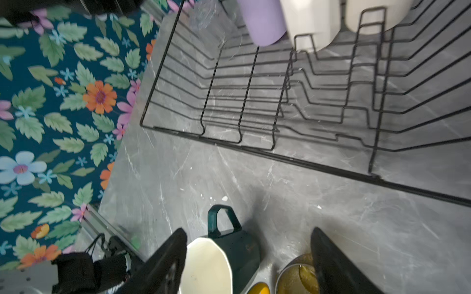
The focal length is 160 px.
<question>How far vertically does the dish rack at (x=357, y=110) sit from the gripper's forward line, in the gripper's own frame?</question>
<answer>15 mm up</answer>
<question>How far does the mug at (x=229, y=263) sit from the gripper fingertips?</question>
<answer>Roughly 129 mm</answer>
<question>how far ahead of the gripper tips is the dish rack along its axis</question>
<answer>Roughly 189 mm</answer>
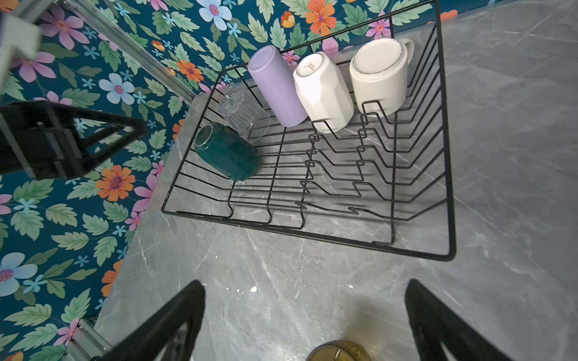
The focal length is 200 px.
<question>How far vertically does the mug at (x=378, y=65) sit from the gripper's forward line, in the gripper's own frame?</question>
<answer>90 mm up</answer>
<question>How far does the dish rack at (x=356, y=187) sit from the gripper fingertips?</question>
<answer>Roughly 274 mm</answer>
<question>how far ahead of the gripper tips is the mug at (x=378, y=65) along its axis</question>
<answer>Roughly 262 mm</answer>
